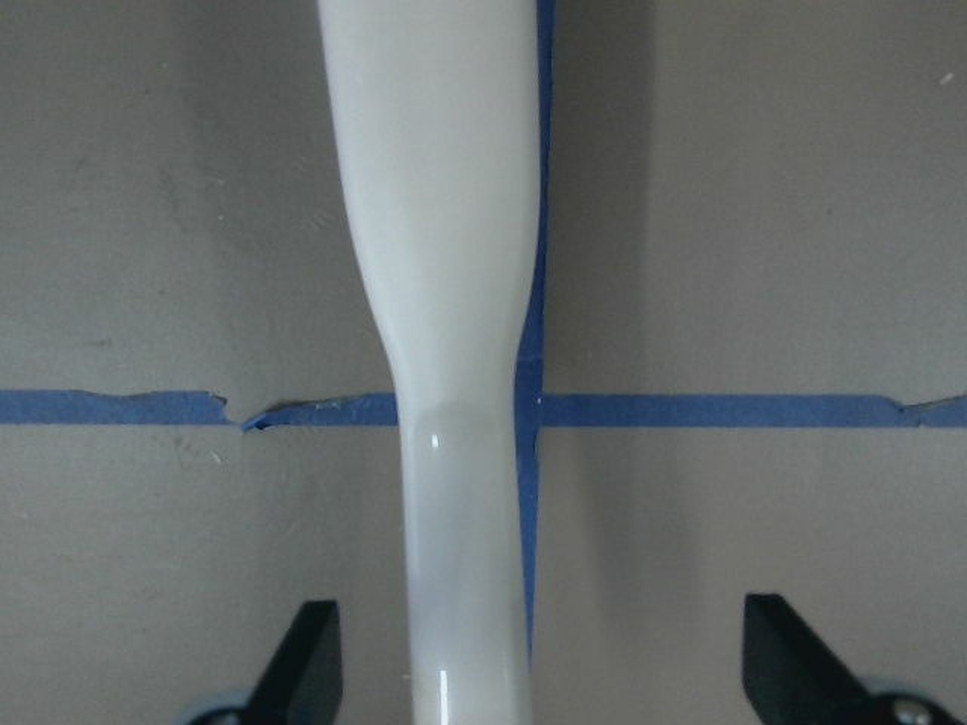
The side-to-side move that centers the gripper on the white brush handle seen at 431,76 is 0.9 inches left.
